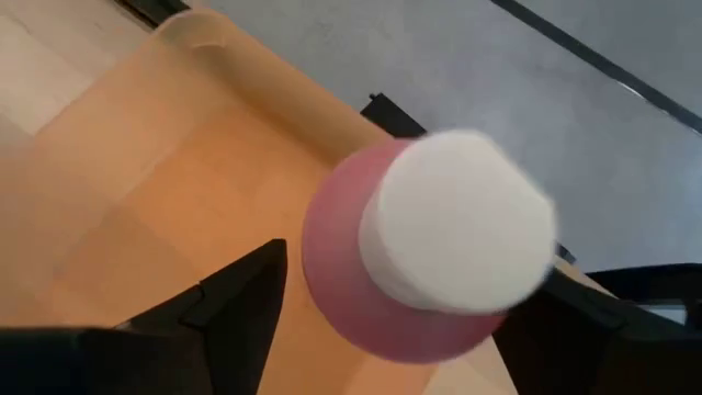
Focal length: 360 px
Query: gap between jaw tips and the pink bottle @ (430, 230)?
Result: approximately 5.9 cm
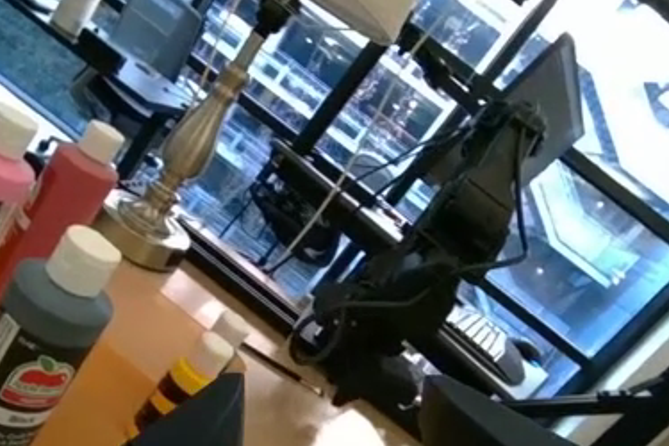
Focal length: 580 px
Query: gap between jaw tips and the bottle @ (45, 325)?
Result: approximately 18.6 cm
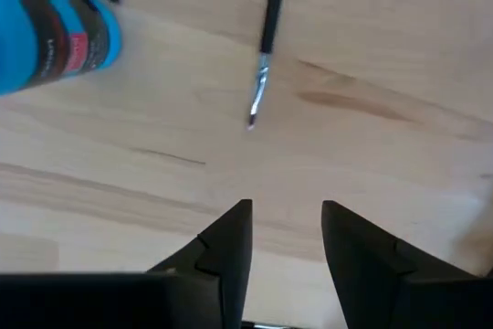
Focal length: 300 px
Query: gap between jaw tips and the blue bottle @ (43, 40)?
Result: approximately 9.3 cm
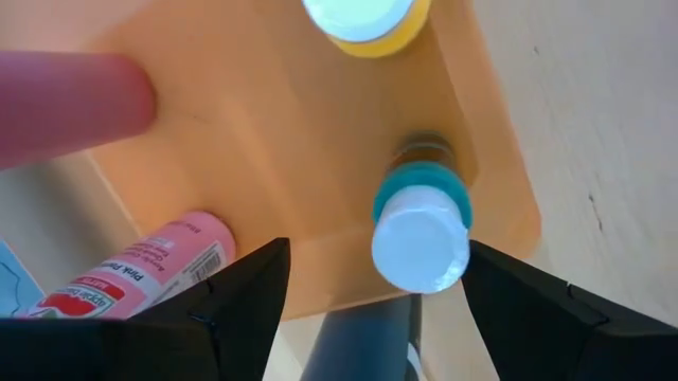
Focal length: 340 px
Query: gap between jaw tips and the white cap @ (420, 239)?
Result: approximately 2.1 cm
